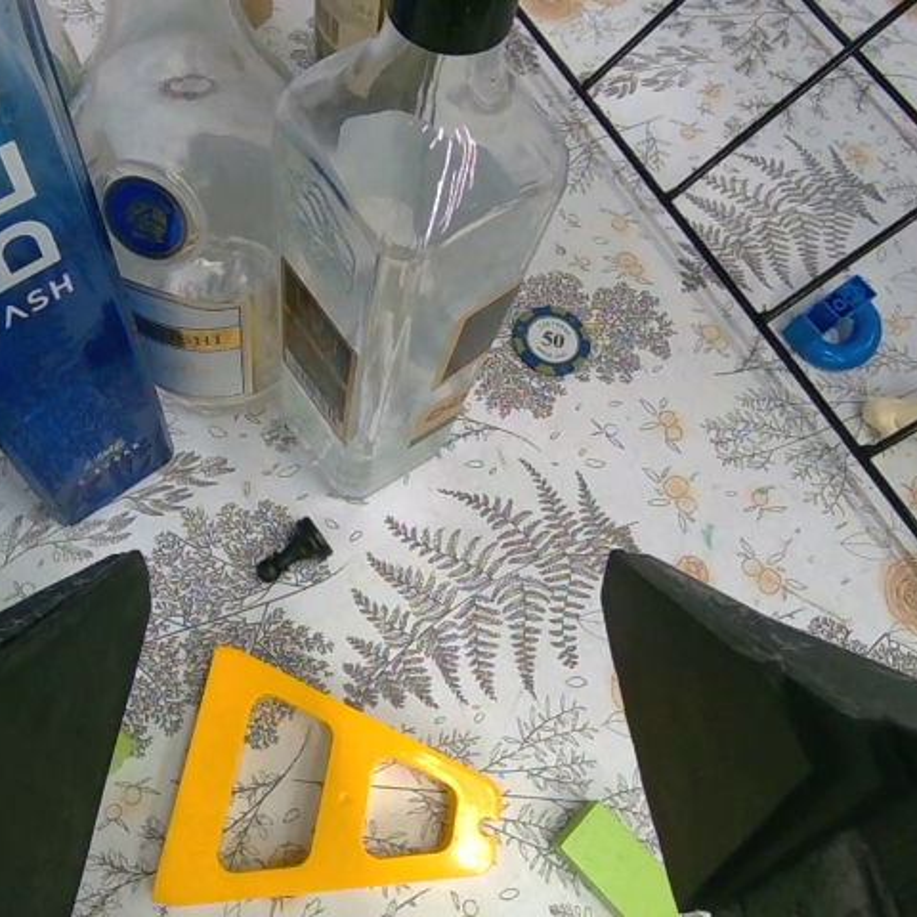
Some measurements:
Input: If the hand keeps moving straight where it points, how far until the fingertips are level with the poker chip at pixel (x=547, y=329)? Reply in plain English.
Output: Approx. 0.244m.
Input: If the hand keeps moving straight where it points, how far until the fingertips are level with the bottle at pixel (x=419, y=144)? Reply in plain English.
Output: Approx. 0.105m.
Input: Left of the end effector or right of it, where's the bottle at pixel (x=419, y=144)? Reply in plain English.
Output: Right, that's it.
Input: Looking at the image, is the poker chip at pixel (x=547, y=329) situated on the gripper's left or right? Reply in plain English.
Output: Confirmed: right.
